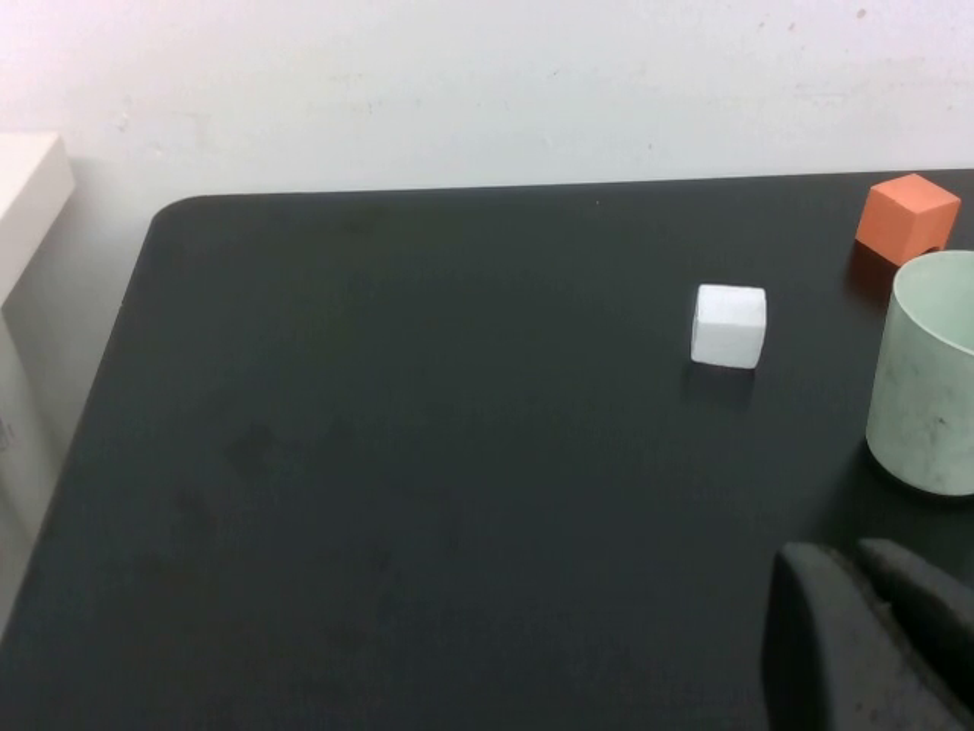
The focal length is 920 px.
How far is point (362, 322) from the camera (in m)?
0.499
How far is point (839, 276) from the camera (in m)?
0.538
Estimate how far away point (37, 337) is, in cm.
66.1
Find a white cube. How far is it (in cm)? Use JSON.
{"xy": [728, 325], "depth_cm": 46.0}
